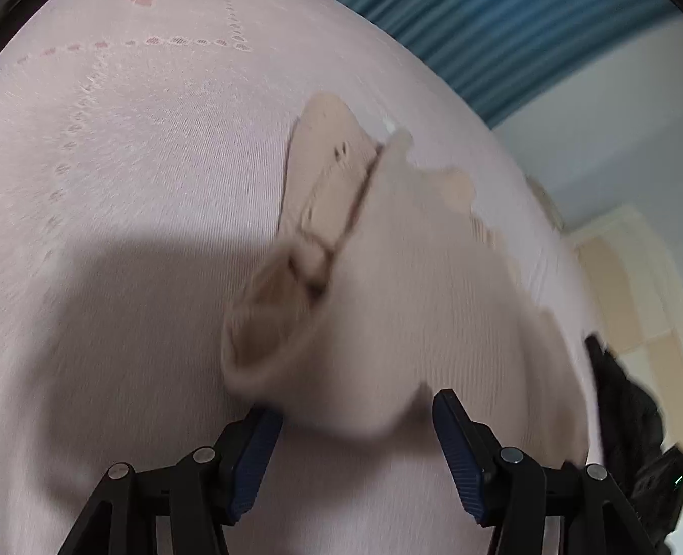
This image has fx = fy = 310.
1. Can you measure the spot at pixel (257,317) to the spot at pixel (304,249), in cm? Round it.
5 centimetres
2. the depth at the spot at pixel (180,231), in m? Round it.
0.13 metres
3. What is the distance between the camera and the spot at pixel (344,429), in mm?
120 millimetres
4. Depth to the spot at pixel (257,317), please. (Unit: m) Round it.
0.12 metres
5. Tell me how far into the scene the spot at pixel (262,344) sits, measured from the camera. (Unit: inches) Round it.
5 inches
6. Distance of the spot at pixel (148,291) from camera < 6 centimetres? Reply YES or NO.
NO
